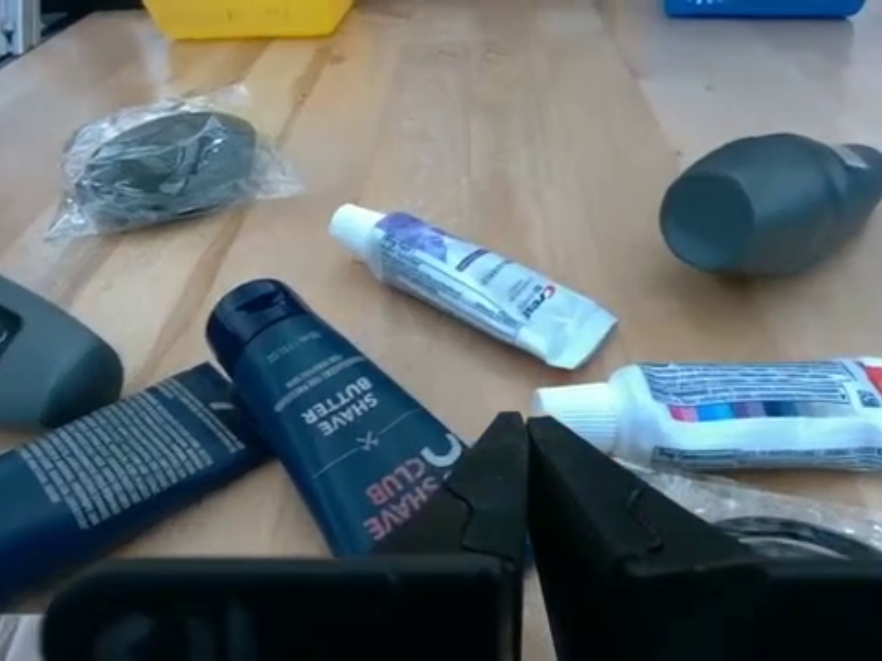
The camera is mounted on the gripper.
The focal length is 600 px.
If the image were rotated 180 degrees, which side of the dark grey bottle @ <776, 199> would the navy shave-butter tube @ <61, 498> be on, left or right?
A: right B: left

A

Would shifting the navy shave-butter tube to the left, in the camera's view, reduce its clearance from the dark grey bottle @ <776, 199>?
A: no B: yes

A

